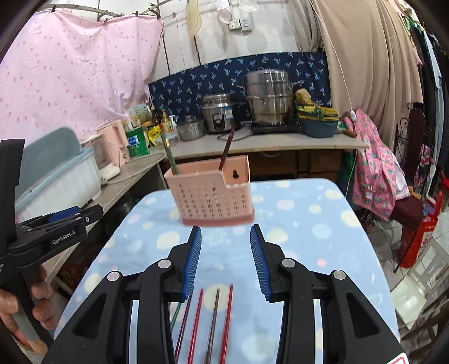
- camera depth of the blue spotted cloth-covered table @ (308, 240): 32.3 cm
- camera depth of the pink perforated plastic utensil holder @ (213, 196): 38.1 cm
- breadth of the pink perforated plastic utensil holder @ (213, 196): 18.2 cm
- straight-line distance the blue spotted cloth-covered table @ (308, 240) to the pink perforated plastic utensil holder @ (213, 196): 22.9 cm
